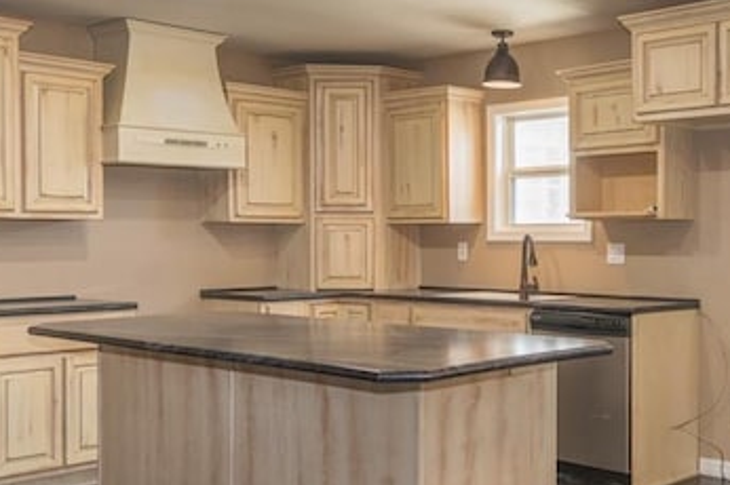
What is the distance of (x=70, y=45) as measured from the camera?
583 cm

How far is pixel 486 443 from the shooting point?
2.99 m

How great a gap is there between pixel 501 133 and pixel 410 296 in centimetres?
125

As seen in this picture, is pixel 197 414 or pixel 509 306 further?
pixel 509 306

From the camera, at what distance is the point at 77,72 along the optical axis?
18.0 ft

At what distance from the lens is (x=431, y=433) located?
283 centimetres

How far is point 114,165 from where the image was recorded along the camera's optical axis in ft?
19.2

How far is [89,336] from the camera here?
371cm

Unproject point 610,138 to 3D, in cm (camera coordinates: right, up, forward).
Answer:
(131, 56, 532)

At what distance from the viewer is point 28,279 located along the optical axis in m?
5.66

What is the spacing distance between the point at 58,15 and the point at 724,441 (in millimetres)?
4212

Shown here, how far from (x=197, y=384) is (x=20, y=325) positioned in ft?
5.73

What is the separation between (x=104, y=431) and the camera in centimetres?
408

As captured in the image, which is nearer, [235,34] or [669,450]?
[669,450]

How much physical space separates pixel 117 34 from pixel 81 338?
250 centimetres

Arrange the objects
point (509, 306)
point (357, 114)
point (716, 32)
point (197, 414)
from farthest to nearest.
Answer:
point (357, 114)
point (509, 306)
point (716, 32)
point (197, 414)

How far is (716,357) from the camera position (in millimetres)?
5207

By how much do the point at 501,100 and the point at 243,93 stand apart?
1591mm

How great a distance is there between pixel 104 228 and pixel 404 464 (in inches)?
142

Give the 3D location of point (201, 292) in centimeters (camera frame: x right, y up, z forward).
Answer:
(-101, -31, 640)

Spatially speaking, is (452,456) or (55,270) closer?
(452,456)

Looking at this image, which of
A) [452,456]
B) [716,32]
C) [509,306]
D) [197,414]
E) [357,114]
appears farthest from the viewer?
[357,114]

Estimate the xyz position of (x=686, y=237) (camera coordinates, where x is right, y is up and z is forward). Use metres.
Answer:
(1.74, 0.03, 5.34)
